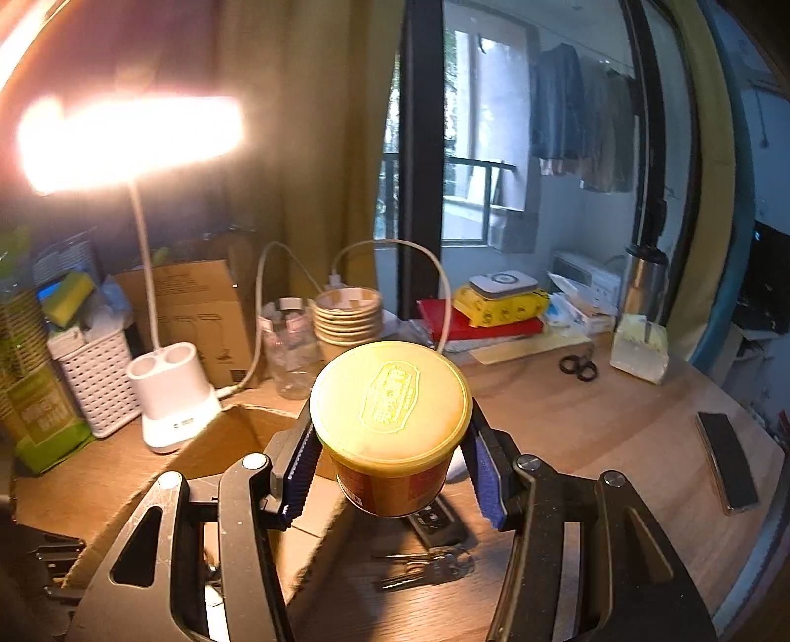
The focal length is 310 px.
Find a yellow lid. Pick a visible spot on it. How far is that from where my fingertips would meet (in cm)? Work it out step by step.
Where the fingertips would meet: pixel (393, 407), depth ≈ 12.9 cm
Yellow lid: pixel (390, 406), depth ≈ 9.9 cm
Ahead = object depth − fingertip depth = 9.9 − 12.9 = -3.0 cm
Right of the fingertips ≈ -0.1 cm
Down from the fingertips ≈ -0.9 cm
Straight-line distance = √(ahead² + right² + down²) = √((-3.0)² + (-0.1)² + (-0.9)²) = 3.1 cm
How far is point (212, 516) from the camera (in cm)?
6.2
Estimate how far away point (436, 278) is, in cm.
59.4
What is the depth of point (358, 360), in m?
0.116
